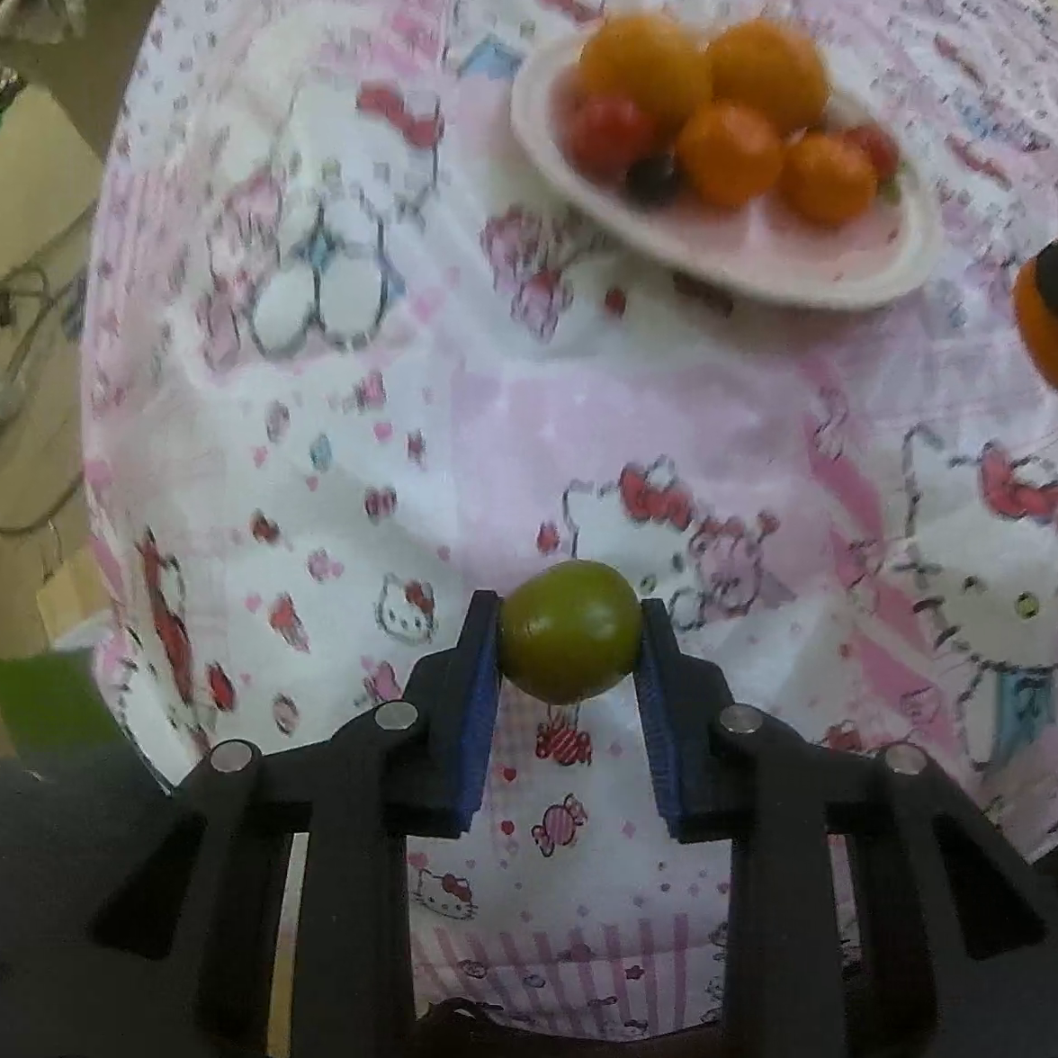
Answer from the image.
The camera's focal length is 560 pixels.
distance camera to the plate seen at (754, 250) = 20 cm
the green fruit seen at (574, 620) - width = 3 cm
